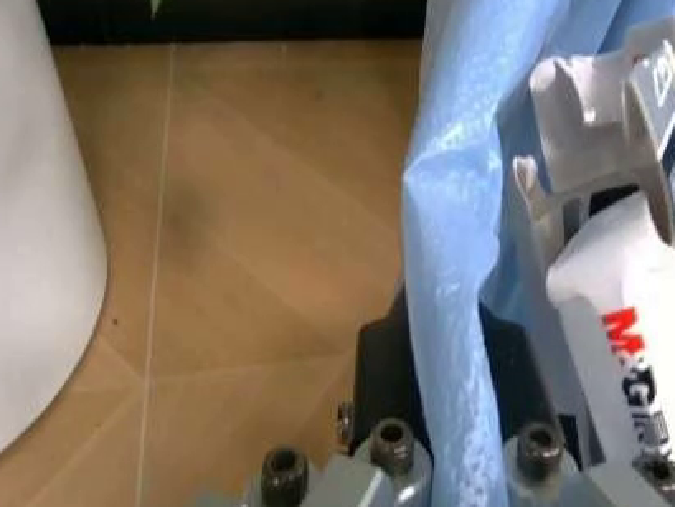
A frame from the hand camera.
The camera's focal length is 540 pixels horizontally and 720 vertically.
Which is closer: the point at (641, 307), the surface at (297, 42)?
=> When the point at (641, 307) and the surface at (297, 42) are compared by distance to the camera, the closer is the point at (641, 307).
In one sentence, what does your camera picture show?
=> It shows a close view over a tan, lined surface, with glossy light-blue material and white lettered parts on the right, a white rounded object on the left and bolted metal hardware at the bottom.
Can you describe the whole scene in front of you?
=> A tan surface with thin pale lines fills much of the view, with a smooth white curved object on the left and a dark strip along the top. On the right, shiny light-blue plastic-like material hangs down beside white parts with red and black lettering. Grey metal pieces with dark bolts show along the bottom edge.
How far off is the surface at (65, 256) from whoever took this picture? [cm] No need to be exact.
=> The distance from the camera to the surface at (65, 256) is 50 centimetres.
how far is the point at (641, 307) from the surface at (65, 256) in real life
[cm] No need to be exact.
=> The direct distance between the surface at (65, 256) and the point at (641, 307) works out to 51 centimetres.
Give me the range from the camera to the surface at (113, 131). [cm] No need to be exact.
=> The distance between the camera and the surface at (113, 131) comes out to 73 centimetres.
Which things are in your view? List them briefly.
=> Tan surface, white curved object, light-blue sheeting, white lettered parts, dark bolts
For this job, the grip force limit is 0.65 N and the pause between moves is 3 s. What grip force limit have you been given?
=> 0.65 N
